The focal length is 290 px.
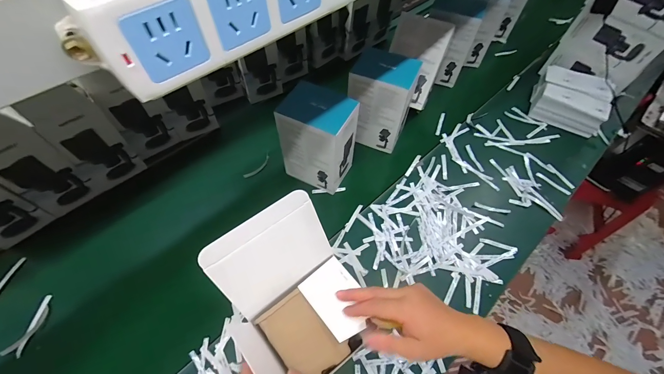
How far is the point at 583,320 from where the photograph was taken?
123.7 cm

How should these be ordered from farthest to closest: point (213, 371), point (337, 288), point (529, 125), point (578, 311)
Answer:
point (578, 311) > point (529, 125) > point (213, 371) > point (337, 288)

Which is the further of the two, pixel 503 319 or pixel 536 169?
pixel 503 319

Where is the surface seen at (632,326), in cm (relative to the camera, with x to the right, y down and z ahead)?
(127.4, 59.2, 121.2)

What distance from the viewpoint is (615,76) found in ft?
2.737

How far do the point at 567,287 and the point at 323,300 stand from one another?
1443 mm

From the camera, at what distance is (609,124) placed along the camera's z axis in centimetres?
85.8

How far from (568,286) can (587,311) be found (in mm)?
111

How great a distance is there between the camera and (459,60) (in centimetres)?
90.4

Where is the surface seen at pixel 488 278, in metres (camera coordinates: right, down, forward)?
(0.350, 0.205, 0.640)

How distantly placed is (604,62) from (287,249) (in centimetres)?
107.1

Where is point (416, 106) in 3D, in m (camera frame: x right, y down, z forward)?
(0.250, -0.236, 0.843)

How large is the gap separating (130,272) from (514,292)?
1504 mm

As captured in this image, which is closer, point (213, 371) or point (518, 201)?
point (213, 371)

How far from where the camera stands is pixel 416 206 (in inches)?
28.90

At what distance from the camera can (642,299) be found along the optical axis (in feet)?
4.226

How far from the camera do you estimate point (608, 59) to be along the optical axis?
0.832m

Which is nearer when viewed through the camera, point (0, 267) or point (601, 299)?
point (0, 267)

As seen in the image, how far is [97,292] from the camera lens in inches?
25.62

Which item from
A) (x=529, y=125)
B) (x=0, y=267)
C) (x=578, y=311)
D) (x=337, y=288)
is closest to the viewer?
(x=337, y=288)

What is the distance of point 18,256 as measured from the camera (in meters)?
0.666

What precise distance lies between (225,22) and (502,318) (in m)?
1.532

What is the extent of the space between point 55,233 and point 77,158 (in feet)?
0.663
